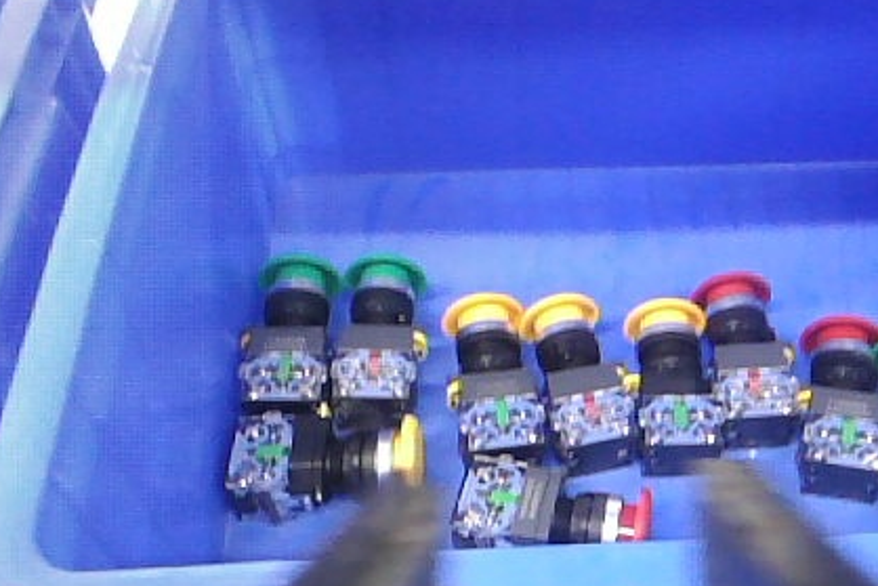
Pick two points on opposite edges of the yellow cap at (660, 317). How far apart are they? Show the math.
Physical size ≈ 3.6 cm
Opposite edges: (626, 320), (703, 315)
Size in the image = √((703 - 626)² + (320 - 315)²) = 77 px
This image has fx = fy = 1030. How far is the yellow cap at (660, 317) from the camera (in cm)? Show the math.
Distance = focal length · physical size / size in the image = 1030 · 3.6 / 77 = 48.2 cm
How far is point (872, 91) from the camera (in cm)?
53.8
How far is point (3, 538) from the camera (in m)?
0.25
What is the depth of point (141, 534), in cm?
33.1
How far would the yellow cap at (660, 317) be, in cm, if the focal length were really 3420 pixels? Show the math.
Distance = focal length · physical size / size in the image = 3420 · 3.6 / 77 = 159.9 cm
